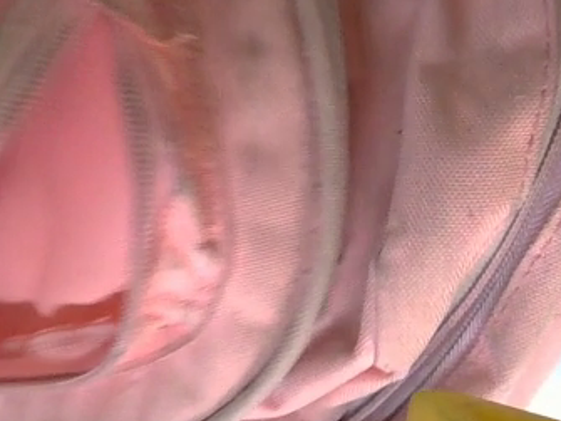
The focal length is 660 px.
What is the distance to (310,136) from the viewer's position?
14.6 cm

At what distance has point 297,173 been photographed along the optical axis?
5.77 inches

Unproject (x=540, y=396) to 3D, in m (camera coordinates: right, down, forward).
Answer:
(0.075, 0.054, 0.209)

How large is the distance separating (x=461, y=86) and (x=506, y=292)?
0.157 feet

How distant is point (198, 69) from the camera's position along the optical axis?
5.62 inches

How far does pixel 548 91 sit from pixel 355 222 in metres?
0.049

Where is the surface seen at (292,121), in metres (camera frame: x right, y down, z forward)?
(0.002, -0.019, 0.146)

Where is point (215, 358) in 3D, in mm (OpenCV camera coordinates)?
(-15, 34, 152)

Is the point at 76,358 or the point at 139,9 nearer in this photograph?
the point at 139,9

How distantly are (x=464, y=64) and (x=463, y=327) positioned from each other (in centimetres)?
6.0

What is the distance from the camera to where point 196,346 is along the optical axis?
15.3 centimetres

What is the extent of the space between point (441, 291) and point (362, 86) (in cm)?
5.0

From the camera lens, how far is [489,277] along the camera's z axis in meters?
0.157

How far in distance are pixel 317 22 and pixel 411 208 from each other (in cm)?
4.6

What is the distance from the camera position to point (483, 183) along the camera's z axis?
0.148m

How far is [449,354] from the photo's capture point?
0.164 metres

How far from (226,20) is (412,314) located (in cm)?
7.8

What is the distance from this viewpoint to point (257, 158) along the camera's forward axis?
14.6 cm

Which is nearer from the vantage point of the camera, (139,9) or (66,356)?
(139,9)

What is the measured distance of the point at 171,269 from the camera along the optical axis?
0.146 meters
